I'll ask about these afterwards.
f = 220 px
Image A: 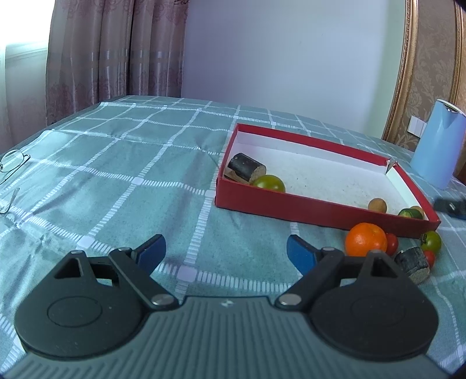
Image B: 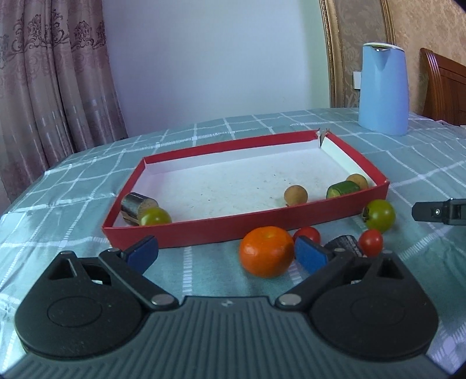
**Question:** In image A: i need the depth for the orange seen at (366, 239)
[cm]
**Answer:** Approx. 15.8 centimeters.

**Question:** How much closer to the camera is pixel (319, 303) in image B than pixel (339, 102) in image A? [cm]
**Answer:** 91.2 centimeters.

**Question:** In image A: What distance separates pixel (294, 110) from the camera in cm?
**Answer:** Approx. 108.2 centimeters.

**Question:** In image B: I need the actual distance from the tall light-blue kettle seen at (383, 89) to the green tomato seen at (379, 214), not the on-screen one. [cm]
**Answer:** Approx. 40.1 centimeters.

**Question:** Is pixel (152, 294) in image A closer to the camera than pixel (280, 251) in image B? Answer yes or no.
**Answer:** Yes.

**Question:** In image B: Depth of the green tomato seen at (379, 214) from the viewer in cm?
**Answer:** Approx. 16.4 centimeters.

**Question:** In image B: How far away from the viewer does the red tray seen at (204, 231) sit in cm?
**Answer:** Approx. 18.9 centimeters.

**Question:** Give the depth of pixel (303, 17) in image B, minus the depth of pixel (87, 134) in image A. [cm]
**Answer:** 46.0 centimeters.

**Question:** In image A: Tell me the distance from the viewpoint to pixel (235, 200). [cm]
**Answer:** Approx. 20.5 centimeters.

